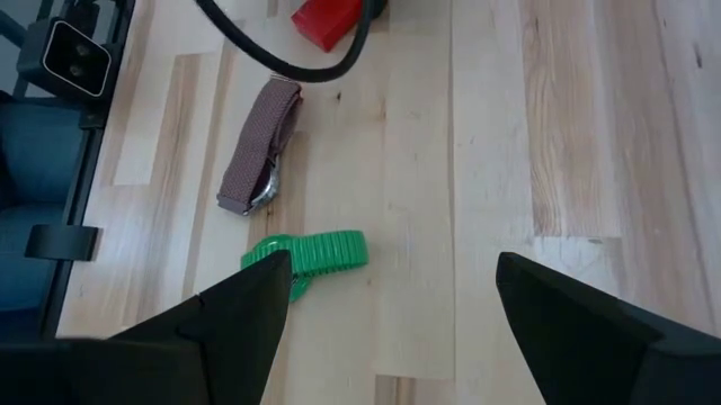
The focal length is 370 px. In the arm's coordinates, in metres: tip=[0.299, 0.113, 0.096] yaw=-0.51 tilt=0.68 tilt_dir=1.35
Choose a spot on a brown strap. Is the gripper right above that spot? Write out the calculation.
Brown strap: at (258, 146)
Going straight down, the gripper lands at: (421, 288)
Gap right in the picture ≈ -0.097 m
Gap up in the picture ≈ 0.088 m
Picture right, in the arm's axes = (cos(yaw), sin(yaw)) = (cos(-0.51), sin(-0.51)) = (0.873, -0.488)
Picture up, in the arm's axes = (-sin(yaw), cos(yaw)) = (0.488, 0.873)
Move = gap right × picture right + gap up × picture up = -0.097 × (0.873, -0.488) + 0.088 × (0.488, 0.873) = (-0.042, 0.124) m
New position = tip + move = (0.299, 0.113) + (-0.042, 0.124) = (0.257, 0.237) m
Length of the move = √((-0.042)² + 0.124²) = 0.131 m
Lined up (within 0.02 m)? 0.131 ≥ 0.02, so no
